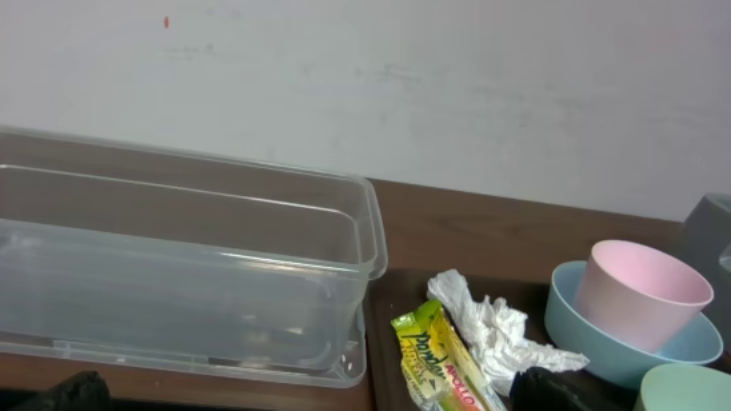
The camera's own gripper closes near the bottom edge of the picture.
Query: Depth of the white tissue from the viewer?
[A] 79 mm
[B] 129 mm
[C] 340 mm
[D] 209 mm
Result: [C] 340 mm
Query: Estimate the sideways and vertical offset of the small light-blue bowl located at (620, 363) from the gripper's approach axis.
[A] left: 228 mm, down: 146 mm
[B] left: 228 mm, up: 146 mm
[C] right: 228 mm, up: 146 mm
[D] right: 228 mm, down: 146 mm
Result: [D] right: 228 mm, down: 146 mm
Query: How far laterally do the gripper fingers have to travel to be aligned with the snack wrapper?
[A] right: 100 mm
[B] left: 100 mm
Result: [A] right: 100 mm
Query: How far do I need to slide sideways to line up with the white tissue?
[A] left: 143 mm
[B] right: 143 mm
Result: [B] right: 143 mm
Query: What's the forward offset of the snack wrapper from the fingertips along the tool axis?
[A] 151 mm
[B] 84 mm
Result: [A] 151 mm
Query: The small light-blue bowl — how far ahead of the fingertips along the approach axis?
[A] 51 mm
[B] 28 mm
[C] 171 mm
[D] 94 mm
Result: [C] 171 mm
